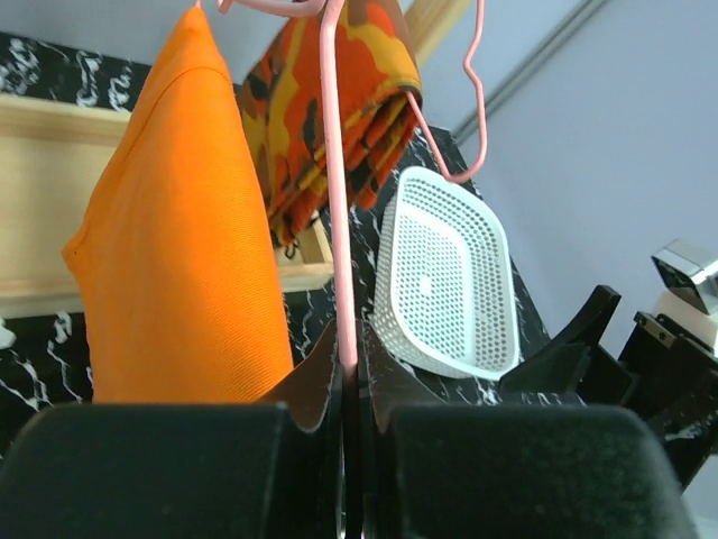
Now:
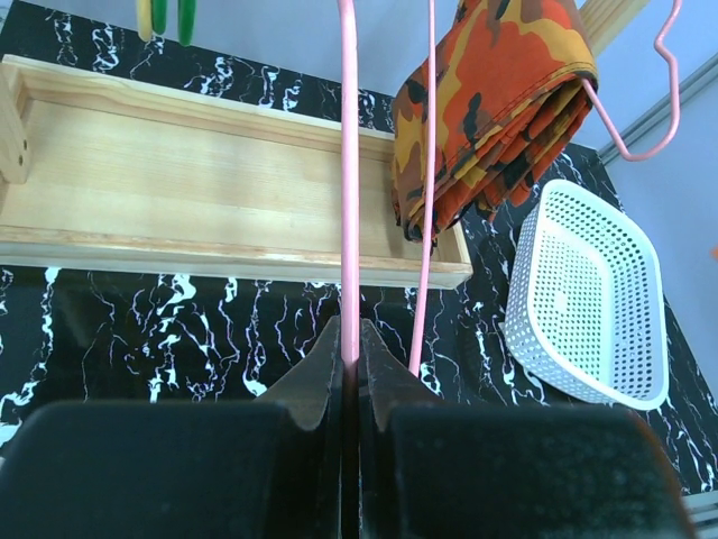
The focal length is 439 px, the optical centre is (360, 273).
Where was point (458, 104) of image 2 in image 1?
[297, 109]
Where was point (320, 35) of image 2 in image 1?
[145, 17]
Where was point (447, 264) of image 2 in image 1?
[309, 266]
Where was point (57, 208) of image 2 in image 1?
out of view
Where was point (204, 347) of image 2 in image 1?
[33, 401]
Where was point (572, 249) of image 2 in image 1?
[433, 232]
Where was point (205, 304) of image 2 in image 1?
[29, 350]
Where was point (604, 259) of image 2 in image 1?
[461, 238]
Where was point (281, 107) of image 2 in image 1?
[107, 102]
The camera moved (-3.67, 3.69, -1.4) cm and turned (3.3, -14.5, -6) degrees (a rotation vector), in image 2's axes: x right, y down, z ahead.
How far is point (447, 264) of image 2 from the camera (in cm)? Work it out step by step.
Match in image 1: (309, 266)
Lens distortion: small
With the camera's turn undone = (309, 266) rotated by (-3.3, 14.5, 6) degrees = (420, 292)
Disparity in y = 292 - 264 = 28 px
Pixels from centre = 292 - 273 = 19 px
Depth = (focal length * move down - pixels from centre * move ahead) / disparity = (439 * 3.69 - 19 * (-1.4)) / 28 = (1619.91 - (-26.6)) / 28 = 1646.51 / 28 = 58.8 cm
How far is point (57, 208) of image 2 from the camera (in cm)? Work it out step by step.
Match in image 1: out of view, so can't triangulate
Depth by eye ≈ 46.9 cm
